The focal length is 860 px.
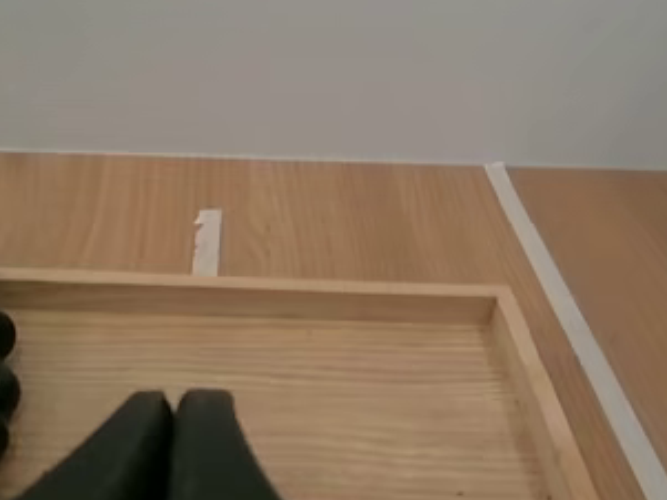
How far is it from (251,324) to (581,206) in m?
0.218

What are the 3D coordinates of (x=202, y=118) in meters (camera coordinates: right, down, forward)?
(-0.074, -0.075, 0.480)

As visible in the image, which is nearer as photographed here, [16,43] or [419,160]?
[16,43]

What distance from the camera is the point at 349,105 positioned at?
19.01 inches

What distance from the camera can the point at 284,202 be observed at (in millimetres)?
457

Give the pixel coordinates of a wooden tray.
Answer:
(450,454)

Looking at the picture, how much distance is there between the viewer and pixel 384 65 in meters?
0.471

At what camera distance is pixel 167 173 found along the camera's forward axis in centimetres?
47.3

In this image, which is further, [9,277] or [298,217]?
[298,217]

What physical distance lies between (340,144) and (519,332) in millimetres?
192

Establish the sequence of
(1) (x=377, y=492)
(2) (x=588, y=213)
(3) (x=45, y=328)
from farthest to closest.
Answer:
(2) (x=588, y=213) > (3) (x=45, y=328) > (1) (x=377, y=492)

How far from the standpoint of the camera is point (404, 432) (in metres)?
0.314

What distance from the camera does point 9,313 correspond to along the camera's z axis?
347 mm

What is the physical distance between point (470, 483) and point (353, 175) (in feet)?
0.754

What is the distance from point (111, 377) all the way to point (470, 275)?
0.588 feet

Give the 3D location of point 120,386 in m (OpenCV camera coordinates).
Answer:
(-0.080, 0.051, 0.319)

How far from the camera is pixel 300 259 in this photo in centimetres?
41.4

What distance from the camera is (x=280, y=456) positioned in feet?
0.979
